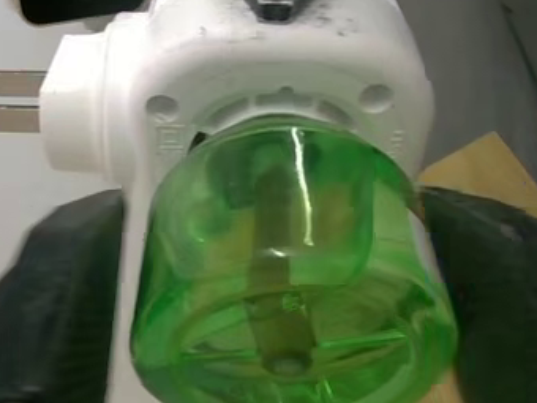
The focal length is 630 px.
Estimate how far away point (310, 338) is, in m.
0.08
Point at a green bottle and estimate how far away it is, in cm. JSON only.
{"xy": [294, 315], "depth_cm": 7.7}
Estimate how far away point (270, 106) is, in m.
0.10
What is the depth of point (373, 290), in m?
0.08
